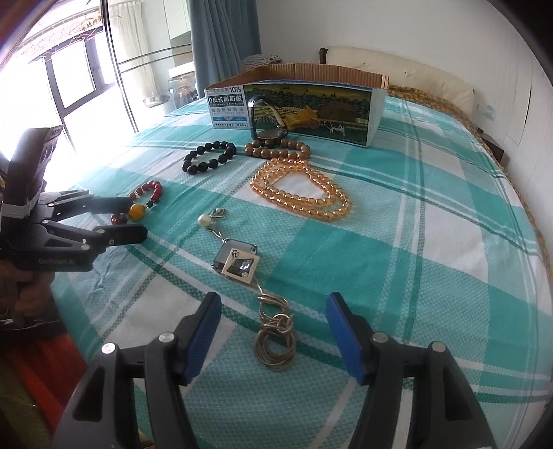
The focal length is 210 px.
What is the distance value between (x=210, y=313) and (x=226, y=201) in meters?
0.124

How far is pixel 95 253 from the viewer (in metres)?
0.121

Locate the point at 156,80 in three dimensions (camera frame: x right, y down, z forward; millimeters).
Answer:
(-1709, -2338, 2120)

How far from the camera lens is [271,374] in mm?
99

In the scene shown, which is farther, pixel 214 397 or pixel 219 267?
pixel 219 267

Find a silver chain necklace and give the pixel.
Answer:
[273, 332]

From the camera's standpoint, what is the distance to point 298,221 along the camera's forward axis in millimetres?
172

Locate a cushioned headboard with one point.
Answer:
(415, 76)

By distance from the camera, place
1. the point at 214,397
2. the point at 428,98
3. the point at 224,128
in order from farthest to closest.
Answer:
1. the point at 428,98
2. the point at 224,128
3. the point at 214,397

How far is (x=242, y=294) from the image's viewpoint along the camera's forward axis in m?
0.134

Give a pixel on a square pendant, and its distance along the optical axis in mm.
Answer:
[238,264], 137 mm

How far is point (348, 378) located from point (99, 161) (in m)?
0.615

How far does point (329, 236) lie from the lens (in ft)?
0.520

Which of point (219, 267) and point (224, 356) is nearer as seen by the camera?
point (224, 356)

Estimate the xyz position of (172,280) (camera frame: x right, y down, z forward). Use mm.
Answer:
(-75, 31, 145)

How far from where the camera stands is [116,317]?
12.4 centimetres

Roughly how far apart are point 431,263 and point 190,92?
2.627 meters

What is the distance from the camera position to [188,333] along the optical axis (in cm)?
7.7

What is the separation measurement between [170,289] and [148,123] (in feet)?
10.929

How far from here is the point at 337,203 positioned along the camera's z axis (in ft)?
0.592
